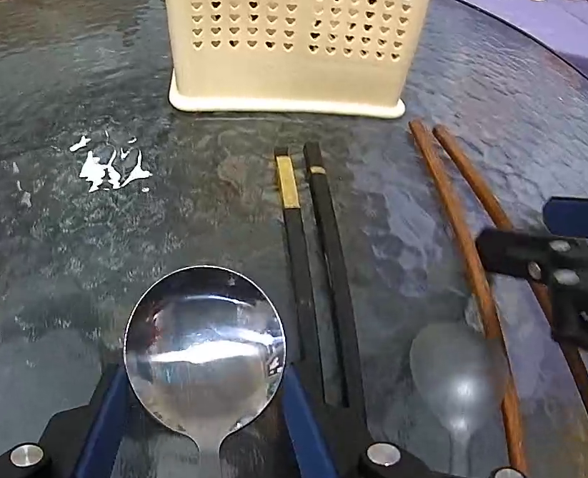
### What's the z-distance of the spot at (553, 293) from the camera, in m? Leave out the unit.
0.116

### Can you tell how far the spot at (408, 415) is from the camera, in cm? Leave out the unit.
13.0

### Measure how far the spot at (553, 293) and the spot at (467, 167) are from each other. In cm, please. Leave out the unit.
11.3

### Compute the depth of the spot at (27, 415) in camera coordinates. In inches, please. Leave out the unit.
4.3

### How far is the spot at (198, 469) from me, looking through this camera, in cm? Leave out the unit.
11.0

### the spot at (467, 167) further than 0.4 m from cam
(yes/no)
No.

